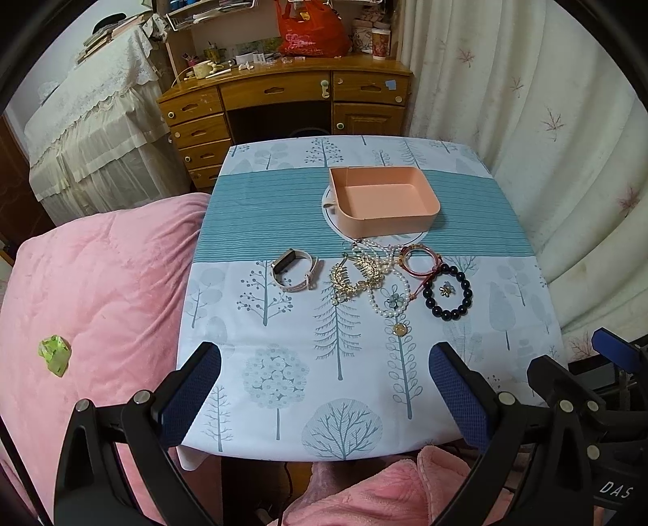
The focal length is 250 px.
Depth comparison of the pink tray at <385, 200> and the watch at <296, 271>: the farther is the pink tray.
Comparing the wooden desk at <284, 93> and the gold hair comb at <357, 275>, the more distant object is the wooden desk.
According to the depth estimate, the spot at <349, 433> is 26 cm from the camera.
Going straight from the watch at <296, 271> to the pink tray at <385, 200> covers 22 cm.
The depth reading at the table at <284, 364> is 31 cm.
